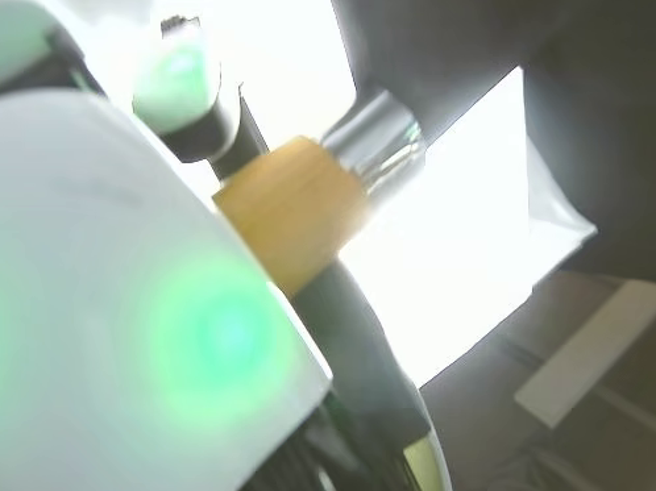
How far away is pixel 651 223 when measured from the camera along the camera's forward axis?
2.493 ft

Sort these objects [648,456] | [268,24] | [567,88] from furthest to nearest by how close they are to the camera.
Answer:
[648,456] → [567,88] → [268,24]

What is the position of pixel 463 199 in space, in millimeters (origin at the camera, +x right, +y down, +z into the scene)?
(190, -65, 614)

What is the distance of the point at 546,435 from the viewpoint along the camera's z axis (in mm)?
2180

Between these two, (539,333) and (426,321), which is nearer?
(426,321)

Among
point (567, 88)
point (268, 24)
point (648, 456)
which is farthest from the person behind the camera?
point (648, 456)

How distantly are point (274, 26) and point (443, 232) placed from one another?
364 millimetres

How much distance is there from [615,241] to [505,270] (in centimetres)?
26.2

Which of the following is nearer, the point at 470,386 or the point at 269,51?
the point at 269,51

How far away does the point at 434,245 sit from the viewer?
2.057ft

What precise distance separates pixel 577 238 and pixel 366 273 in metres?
0.419

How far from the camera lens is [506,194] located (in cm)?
65.2

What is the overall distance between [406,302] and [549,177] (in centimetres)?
31.5

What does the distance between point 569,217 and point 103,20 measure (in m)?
0.716

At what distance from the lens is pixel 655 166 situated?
66.9 centimetres

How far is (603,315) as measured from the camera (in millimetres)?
2195

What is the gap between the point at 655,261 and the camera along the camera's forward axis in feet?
2.753

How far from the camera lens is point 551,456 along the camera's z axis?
2133 mm

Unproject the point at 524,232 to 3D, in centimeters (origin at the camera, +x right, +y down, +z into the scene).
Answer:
(32.8, -2.2, 71.9)

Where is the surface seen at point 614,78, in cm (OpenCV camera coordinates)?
(39.1, -22.9, 58.0)

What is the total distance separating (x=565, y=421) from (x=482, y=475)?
1.702ft

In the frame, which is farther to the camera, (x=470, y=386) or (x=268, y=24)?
(x=470, y=386)

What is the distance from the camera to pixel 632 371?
2180 mm
